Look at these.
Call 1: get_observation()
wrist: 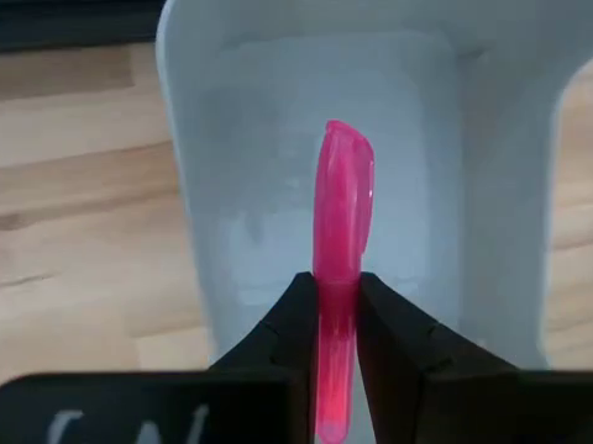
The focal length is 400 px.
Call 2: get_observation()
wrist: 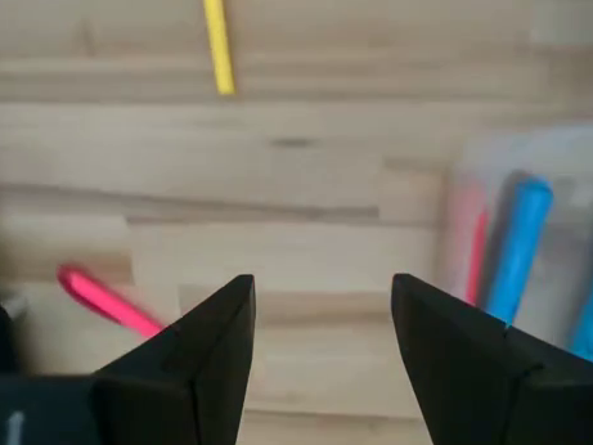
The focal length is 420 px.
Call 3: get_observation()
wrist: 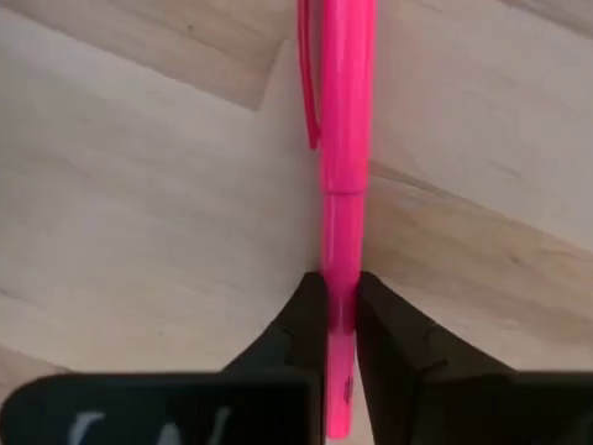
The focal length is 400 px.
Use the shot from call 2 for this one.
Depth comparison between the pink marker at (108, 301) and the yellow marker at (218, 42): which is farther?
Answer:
pink marker
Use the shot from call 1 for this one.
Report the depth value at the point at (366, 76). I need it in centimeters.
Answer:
17.3
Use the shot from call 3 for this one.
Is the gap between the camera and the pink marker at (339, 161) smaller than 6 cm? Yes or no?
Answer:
no
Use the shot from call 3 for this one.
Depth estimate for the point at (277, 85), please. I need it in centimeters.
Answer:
9.0
